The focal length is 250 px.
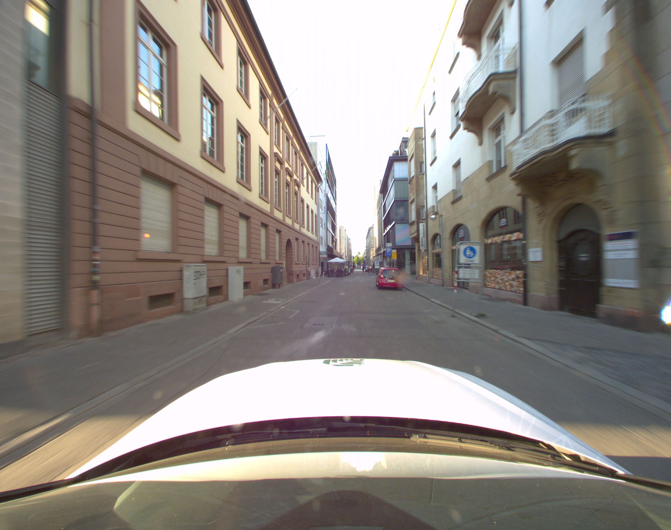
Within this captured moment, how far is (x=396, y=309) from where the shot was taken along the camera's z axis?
8986 millimetres

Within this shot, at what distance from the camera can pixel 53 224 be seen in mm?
4878

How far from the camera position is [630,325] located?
17.2 ft

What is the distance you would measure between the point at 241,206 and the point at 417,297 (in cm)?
981

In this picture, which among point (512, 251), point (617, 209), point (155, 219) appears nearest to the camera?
point (617, 209)

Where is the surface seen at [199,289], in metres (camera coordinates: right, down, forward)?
(-4.68, 0.86, 8.32)

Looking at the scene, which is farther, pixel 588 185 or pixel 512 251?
pixel 512 251

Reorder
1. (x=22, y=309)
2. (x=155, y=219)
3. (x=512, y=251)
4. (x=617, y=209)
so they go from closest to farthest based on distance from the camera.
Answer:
(x=22, y=309), (x=617, y=209), (x=155, y=219), (x=512, y=251)

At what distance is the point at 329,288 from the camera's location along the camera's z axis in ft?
59.0

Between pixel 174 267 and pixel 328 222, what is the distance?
40219 mm

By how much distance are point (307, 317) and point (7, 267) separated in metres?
6.00

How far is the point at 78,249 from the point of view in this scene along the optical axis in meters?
5.08

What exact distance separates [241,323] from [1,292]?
4.19 m

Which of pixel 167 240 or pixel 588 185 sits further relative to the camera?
pixel 167 240

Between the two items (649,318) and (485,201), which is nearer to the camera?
(649,318)

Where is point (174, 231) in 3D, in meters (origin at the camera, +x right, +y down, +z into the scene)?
(-5.18, -0.99, 7.87)

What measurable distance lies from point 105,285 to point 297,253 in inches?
730

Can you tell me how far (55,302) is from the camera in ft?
16.1

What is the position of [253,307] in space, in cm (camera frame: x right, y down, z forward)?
(-333, 165, 961)

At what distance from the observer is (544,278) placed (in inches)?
303

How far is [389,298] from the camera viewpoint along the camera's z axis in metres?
12.3

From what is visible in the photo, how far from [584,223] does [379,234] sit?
58.6m

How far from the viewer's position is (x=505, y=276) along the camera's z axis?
1014cm
